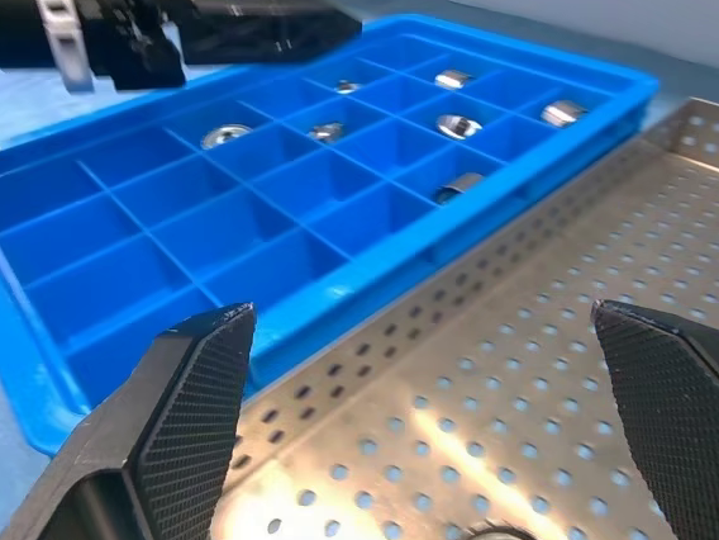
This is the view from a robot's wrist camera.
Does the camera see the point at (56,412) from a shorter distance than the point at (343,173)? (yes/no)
Yes
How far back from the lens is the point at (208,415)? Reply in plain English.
Its depth is about 7.6 centimeters.
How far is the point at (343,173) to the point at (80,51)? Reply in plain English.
approx 15.9 centimeters
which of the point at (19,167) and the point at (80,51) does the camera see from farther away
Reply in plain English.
The point at (19,167) is farther.
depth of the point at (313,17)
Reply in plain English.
Around 21.3 centimeters.
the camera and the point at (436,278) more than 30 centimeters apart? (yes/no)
No
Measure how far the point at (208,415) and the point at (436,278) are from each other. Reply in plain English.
I'd say 16.0 centimeters.
